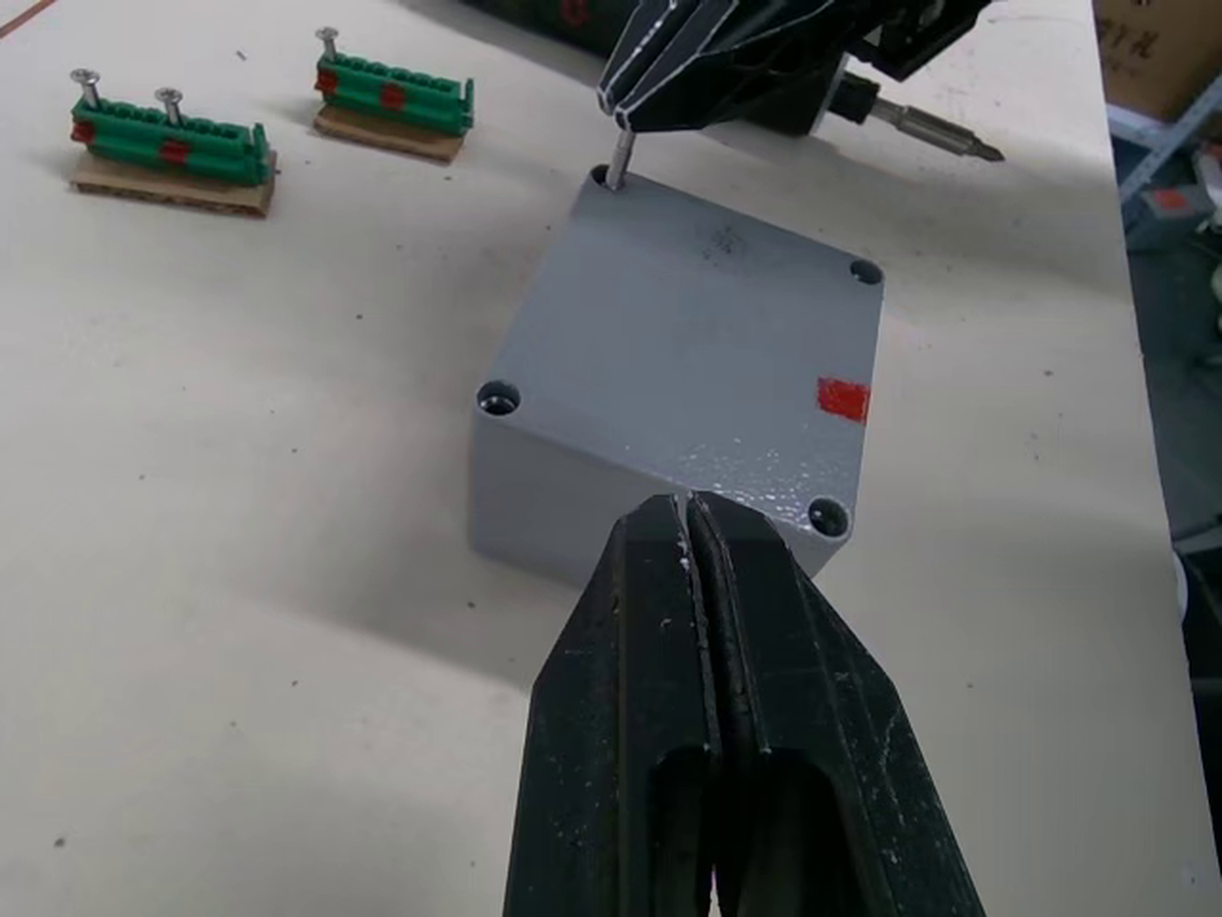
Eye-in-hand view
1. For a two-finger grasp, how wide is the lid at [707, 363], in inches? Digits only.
2.7
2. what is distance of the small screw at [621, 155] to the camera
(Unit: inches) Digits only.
6.2
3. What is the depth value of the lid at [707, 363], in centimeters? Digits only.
14.3
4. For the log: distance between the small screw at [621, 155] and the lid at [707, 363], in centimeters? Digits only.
5.1
